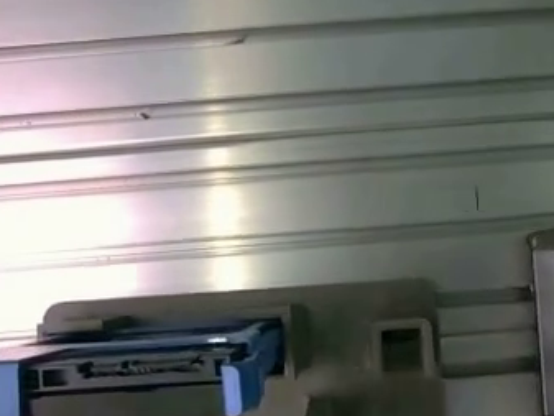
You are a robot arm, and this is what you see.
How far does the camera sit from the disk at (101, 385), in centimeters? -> Looks like 21.5 cm.
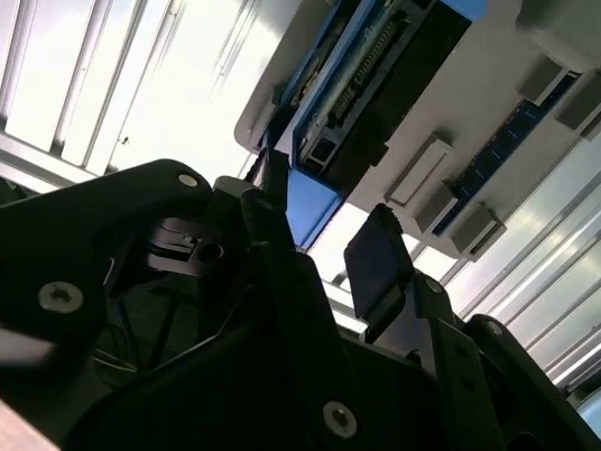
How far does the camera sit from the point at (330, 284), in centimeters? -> Looks like 38.1 cm.
